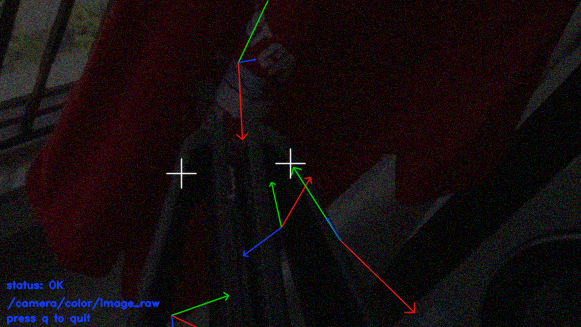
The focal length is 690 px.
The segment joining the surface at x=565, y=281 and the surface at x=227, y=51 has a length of 111.0 cm.
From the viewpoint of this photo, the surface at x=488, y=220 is 164.7 cm away.
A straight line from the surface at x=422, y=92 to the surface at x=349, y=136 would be 8.5 cm long.
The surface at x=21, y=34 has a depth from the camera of 119.6 cm.
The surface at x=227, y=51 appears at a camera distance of 66.7 cm.
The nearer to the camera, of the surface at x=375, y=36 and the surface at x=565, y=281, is the surface at x=375, y=36.
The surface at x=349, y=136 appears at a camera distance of 72.9 cm.
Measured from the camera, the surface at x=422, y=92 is 68.8 cm away.
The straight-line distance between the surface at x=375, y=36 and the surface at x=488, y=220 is 108.1 cm.
